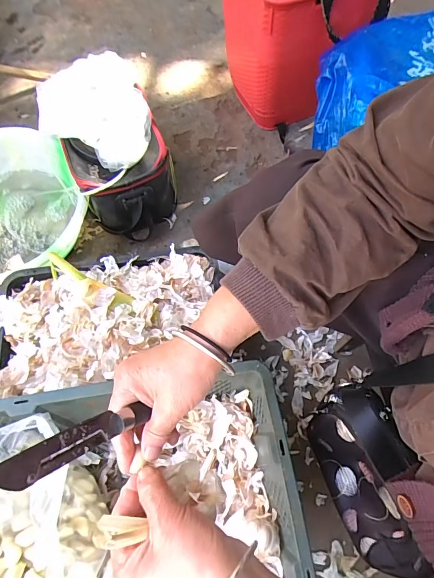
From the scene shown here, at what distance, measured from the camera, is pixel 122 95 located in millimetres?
753

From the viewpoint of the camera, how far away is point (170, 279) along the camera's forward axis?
67.0 cm

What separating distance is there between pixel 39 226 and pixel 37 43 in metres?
0.751

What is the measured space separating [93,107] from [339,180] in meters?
0.624

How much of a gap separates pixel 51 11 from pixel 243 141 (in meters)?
0.875

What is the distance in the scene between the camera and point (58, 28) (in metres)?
1.202

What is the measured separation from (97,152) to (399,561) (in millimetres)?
791

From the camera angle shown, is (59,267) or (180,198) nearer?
(59,267)

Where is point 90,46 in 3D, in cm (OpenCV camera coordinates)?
(-40.8, -78.8, 118.6)

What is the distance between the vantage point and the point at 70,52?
1144 millimetres

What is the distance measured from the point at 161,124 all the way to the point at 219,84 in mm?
234

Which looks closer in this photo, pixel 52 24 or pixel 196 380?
pixel 196 380

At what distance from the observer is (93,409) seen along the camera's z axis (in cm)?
52.5

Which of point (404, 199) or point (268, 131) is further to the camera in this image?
point (268, 131)

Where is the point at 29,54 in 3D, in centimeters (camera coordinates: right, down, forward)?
(-59.4, -74.4, 116.0)

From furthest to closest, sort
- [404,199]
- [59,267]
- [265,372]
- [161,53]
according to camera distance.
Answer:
1. [161,53]
2. [59,267]
3. [265,372]
4. [404,199]

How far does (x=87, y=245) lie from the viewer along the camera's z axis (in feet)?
2.874

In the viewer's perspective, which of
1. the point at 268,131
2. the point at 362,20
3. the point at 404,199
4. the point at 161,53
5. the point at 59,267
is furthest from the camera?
the point at 161,53

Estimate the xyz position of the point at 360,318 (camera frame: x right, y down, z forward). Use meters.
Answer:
(0.165, 0.034, 0.423)

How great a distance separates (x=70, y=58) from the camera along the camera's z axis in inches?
44.58

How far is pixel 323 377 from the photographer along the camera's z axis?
737 mm

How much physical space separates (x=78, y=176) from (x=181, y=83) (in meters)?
0.553

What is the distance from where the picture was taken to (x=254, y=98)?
2.999 ft
